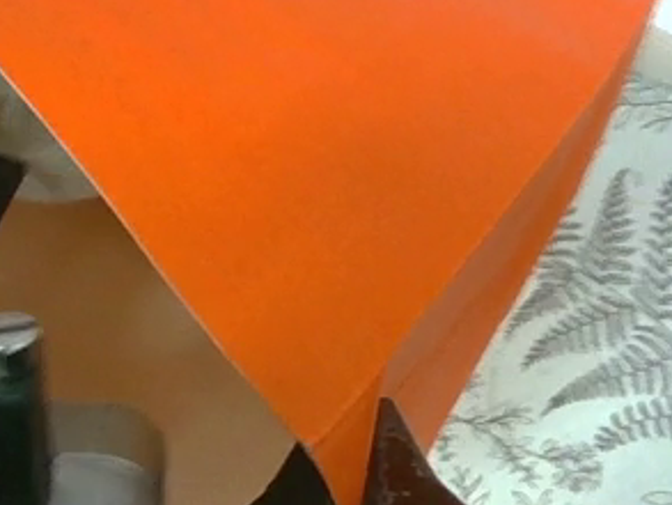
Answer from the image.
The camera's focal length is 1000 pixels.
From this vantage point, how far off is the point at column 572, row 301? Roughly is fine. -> 36 centimetres
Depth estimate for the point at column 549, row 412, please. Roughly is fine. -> 36 centimetres
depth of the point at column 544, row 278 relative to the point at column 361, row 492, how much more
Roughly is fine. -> 26 centimetres
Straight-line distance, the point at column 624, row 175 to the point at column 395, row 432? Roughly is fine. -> 27 centimetres
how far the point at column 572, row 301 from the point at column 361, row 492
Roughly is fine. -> 27 centimetres
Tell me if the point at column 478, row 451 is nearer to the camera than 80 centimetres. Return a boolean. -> True
